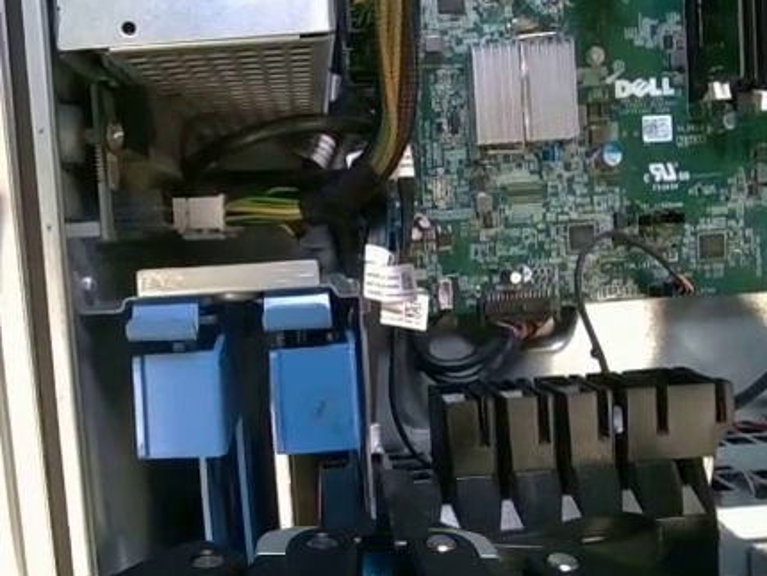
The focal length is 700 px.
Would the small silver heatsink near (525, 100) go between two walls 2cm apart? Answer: No
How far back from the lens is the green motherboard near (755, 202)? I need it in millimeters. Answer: It's roughly 310mm from the lens.
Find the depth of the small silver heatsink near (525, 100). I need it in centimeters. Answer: Estimated at 29.8cm.
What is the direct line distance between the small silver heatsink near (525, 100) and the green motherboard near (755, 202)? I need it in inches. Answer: Approximately 4.5in.
